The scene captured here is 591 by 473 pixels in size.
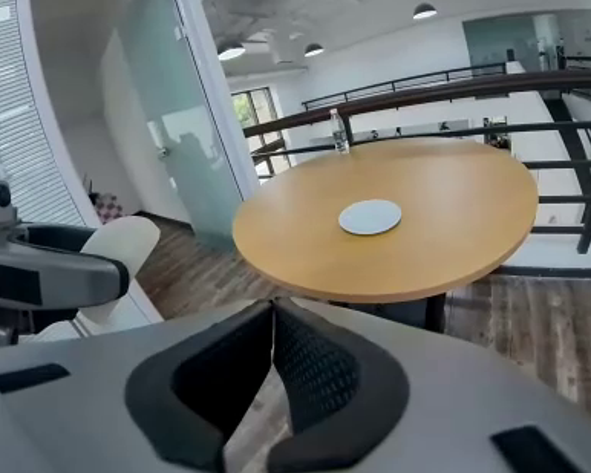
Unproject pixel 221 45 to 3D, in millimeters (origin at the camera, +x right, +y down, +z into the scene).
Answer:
(-1153, -2951, 2694)

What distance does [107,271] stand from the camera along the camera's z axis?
109 millimetres

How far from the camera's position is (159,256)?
2.34 m

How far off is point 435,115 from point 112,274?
6.56 metres

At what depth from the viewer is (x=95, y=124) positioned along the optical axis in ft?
8.59

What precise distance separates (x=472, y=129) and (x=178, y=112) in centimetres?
184.4

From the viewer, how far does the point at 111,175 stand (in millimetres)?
3051

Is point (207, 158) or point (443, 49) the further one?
point (443, 49)

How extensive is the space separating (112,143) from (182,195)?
2.40 meters

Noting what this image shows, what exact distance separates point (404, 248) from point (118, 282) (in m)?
0.46

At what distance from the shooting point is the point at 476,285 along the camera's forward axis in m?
1.16

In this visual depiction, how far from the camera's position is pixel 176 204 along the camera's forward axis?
256.6cm

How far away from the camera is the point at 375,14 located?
13.019ft

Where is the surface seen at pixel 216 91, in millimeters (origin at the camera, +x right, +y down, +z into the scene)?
(-503, -912, 1220)

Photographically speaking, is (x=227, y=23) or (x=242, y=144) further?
(x=227, y=23)

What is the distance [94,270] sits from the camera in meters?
0.10

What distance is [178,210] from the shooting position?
2.64 meters

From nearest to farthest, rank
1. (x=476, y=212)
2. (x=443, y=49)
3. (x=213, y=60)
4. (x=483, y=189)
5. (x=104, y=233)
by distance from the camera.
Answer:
1. (x=104, y=233)
2. (x=476, y=212)
3. (x=483, y=189)
4. (x=213, y=60)
5. (x=443, y=49)

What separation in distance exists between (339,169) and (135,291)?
114.5 cm

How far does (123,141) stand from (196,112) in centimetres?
225.4

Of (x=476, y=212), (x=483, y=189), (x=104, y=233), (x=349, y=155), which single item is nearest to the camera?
(x=104, y=233)

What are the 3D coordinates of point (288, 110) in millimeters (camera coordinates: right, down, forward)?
(-164, -3598, 5983)

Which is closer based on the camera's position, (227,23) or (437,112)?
(227,23)
